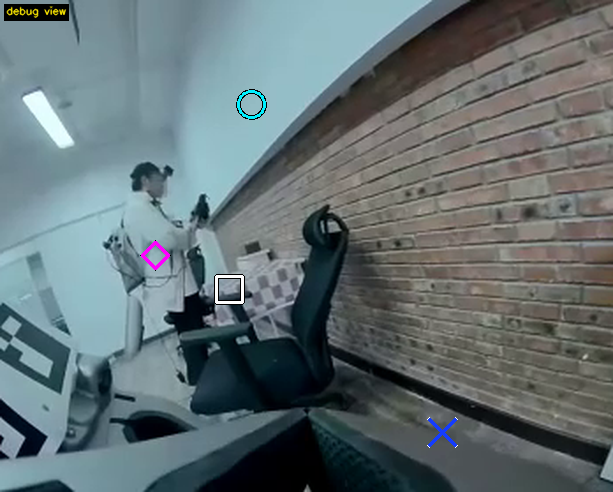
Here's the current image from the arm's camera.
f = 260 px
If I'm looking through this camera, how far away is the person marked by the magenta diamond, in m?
1.5
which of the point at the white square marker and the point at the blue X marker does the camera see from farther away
point at the white square marker
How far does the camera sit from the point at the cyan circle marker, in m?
1.5
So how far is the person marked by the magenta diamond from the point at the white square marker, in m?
0.5
